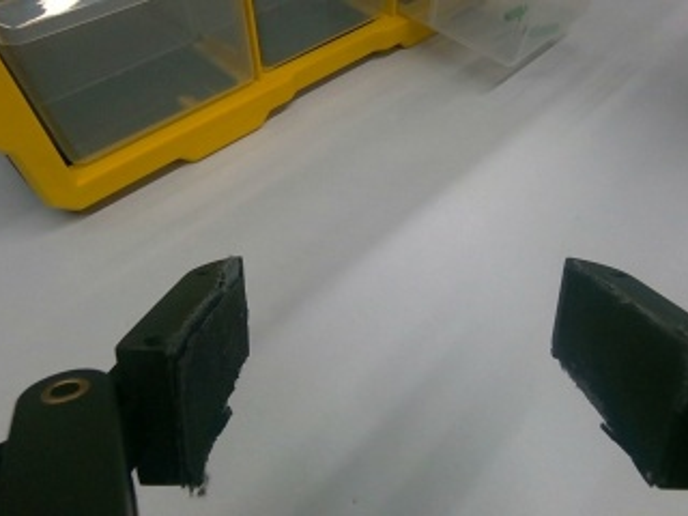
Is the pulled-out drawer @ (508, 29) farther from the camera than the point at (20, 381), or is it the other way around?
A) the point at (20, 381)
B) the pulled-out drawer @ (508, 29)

B) the pulled-out drawer @ (508, 29)

